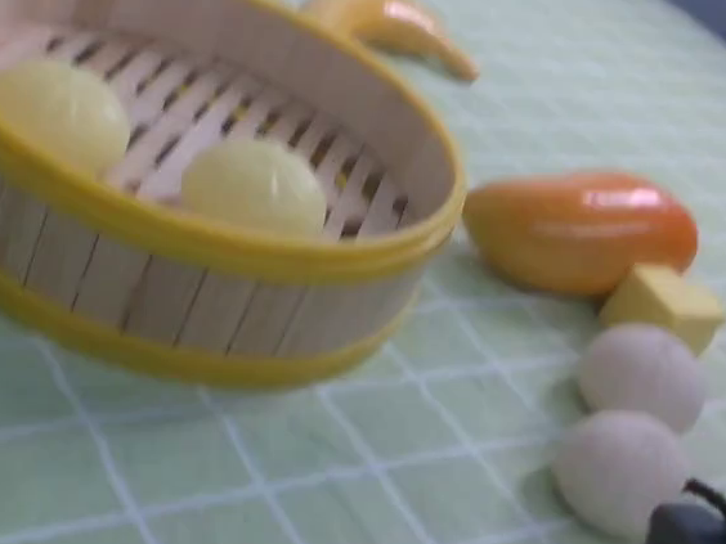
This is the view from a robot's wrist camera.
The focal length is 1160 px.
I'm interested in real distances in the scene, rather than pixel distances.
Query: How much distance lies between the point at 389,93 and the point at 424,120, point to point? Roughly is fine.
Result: A string stretched from the point at 389,93 to the point at 424,120 would measure 25 millimeters.
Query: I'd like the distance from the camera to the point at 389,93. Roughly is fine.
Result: From the viewpoint of this photo, the point at 389,93 is 526 millimeters away.
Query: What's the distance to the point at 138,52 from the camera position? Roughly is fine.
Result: Relative to the camera, the point at 138,52 sits at a depth of 526 millimeters.
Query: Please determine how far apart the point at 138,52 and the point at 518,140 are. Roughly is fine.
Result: Measured in 3D, the distance from the point at 138,52 to the point at 518,140 is 287 millimeters.
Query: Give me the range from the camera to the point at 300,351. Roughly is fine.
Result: The range from the camera to the point at 300,351 is 402 millimeters.
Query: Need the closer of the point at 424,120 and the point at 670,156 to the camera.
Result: Looking at the point at 424,120 and the point at 670,156, the camera sits closer to the point at 424,120.
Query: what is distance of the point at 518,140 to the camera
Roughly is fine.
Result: In camera coordinates, the point at 518,140 has a depth of 732 millimeters.
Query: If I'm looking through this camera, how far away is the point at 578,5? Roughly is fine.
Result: The distance between the lens and the point at 578,5 is 1045 millimeters.
